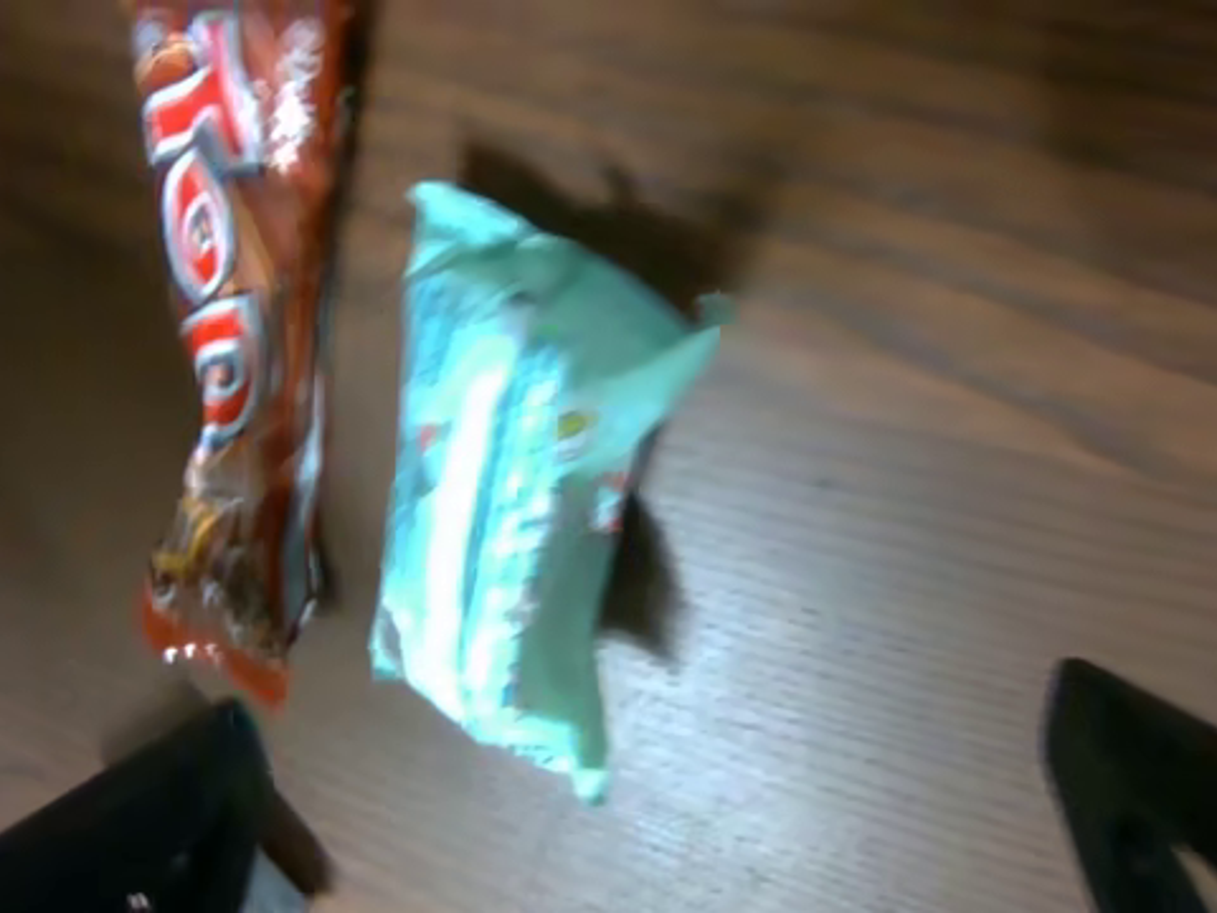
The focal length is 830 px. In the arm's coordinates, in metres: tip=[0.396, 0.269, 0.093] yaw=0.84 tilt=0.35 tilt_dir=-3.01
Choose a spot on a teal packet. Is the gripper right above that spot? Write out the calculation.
Teal packet: at (556, 358)
Going straight down, the gripper lands at: (750, 520)
Error right in the image ≈ -0.030 m
Error up in the image ≈ 0.040 m
Image right, in the arm's axes = (cos(yaw), sin(yaw)) = (cos(0.84), sin(0.84)) = (0.667, 0.745)
Image up, in the arm's axes = (-sin(yaw), cos(yaw)) = (-0.745, 0.667)
Move = error right × image right + error up × image up = -0.030 × (0.667, 0.745) + 0.040 × (-0.745, 0.667) = (-0.050, 0.004) m
New position = tip + move = (0.396, 0.269) + (-0.050, 0.004) = (0.346, 0.273) m
Distance to move = √((-0.050)² + 0.004²) = 0.050 m
Lined up (within 0.02 m)? 0.050 ≥ 0.02, so no
